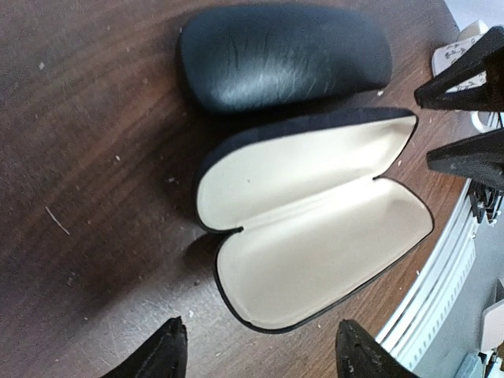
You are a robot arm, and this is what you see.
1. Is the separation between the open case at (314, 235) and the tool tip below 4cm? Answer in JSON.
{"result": false}
